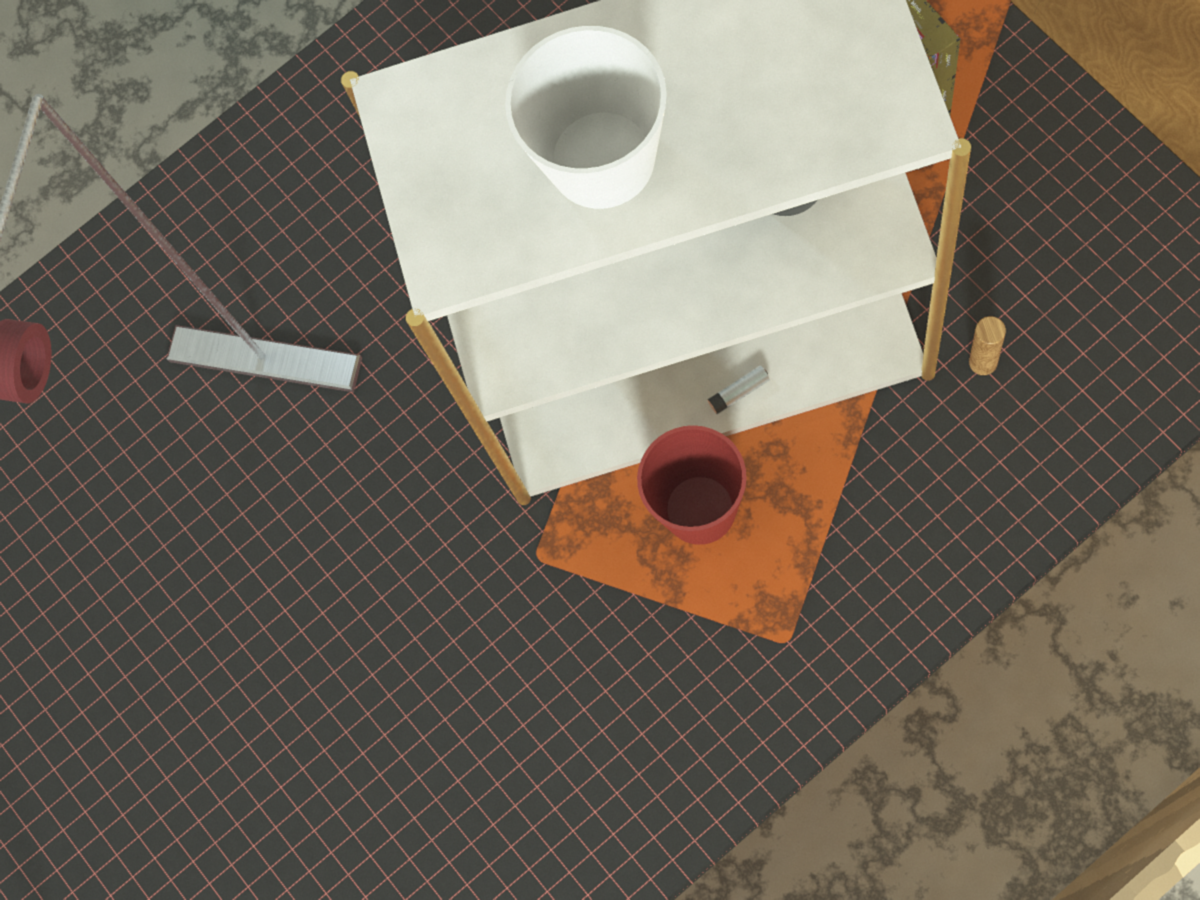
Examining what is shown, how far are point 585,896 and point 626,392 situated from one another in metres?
0.391

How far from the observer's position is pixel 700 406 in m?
1.528

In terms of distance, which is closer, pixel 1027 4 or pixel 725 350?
pixel 725 350

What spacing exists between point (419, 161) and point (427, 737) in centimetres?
51.5

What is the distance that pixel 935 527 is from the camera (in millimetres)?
1494

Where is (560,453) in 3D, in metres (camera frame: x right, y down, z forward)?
(-0.031, 0.003, 1.531)

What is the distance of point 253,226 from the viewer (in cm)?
163.2

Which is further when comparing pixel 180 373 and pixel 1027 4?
pixel 1027 4

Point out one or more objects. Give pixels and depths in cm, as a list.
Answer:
- battery (738, 389): 151.4 cm
- cup (589, 113): 115.4 cm

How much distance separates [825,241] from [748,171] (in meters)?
0.212

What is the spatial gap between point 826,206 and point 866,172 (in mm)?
216

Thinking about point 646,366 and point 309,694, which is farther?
point 309,694

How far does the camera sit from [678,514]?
1513 mm

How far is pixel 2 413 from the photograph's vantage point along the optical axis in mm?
1611

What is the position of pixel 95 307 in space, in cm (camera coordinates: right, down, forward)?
(-42.4, -12.0, 162.8)

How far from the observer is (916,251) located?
4.355ft

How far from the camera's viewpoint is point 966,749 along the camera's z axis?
210.9 centimetres

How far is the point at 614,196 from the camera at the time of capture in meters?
1.120
